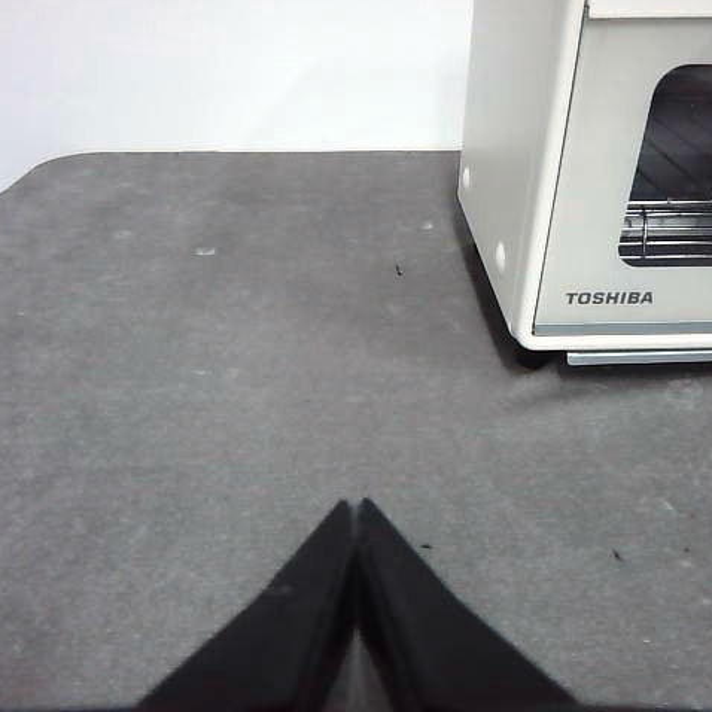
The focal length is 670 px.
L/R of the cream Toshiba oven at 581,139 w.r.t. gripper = right
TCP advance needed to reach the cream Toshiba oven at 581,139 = 191 millimeters
